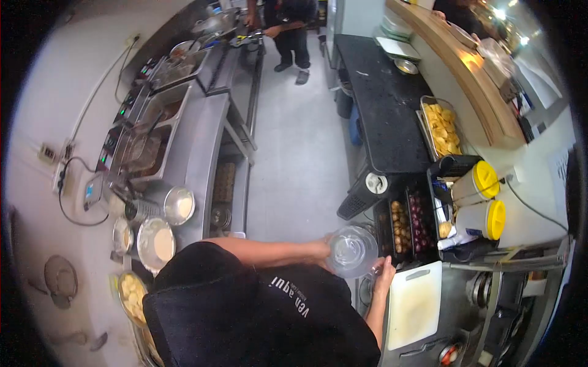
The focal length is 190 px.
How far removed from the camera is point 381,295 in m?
0.39

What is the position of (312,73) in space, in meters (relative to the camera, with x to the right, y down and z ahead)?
(0.222, -1.345, 1.818)

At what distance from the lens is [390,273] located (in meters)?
0.39

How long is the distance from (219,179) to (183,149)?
0.57 meters

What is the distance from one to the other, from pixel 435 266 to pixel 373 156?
54.4 cm

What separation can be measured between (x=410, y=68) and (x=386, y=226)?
1171 millimetres

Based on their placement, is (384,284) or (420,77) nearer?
(384,284)

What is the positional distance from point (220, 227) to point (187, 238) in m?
0.59

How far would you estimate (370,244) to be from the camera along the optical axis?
52.7 cm

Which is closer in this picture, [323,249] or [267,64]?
[323,249]

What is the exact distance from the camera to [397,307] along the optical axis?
507mm

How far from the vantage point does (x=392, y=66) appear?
94.4 centimetres

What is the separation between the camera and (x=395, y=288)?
53.7cm

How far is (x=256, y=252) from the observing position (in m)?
0.38

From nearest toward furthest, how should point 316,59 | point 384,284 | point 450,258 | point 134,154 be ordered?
1. point 384,284
2. point 450,258
3. point 134,154
4. point 316,59

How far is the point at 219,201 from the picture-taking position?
130.8cm

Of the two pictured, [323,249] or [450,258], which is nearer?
[323,249]

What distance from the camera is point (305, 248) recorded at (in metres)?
0.43

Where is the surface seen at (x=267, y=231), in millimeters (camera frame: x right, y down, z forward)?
(-201, 303, 1423)

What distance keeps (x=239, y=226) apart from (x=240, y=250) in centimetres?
100.8

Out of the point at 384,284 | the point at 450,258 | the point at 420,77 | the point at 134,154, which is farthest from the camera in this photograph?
the point at 420,77

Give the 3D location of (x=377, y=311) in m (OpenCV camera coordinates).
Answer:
(0.219, 0.310, 0.380)

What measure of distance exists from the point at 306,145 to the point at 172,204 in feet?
4.05
